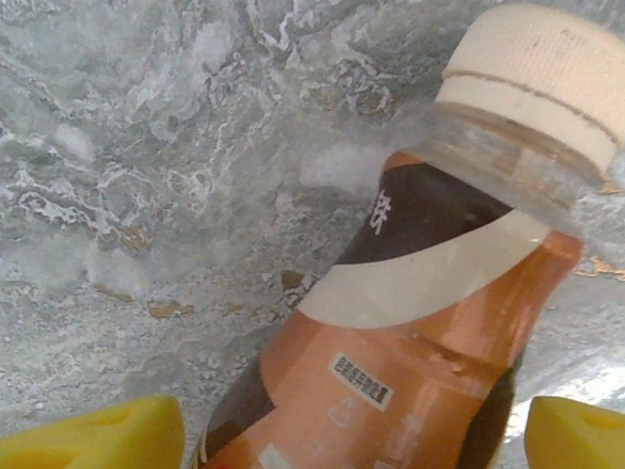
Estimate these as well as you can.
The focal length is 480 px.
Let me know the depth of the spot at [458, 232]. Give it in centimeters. 6.9 cm.
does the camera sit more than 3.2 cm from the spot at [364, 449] Yep.
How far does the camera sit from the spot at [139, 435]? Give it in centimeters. 7.9 cm.
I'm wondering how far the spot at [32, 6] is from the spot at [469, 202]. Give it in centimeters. 10.3 cm.
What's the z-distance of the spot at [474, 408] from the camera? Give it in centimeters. 7.0 cm.
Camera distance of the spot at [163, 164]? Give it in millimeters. 114 mm.
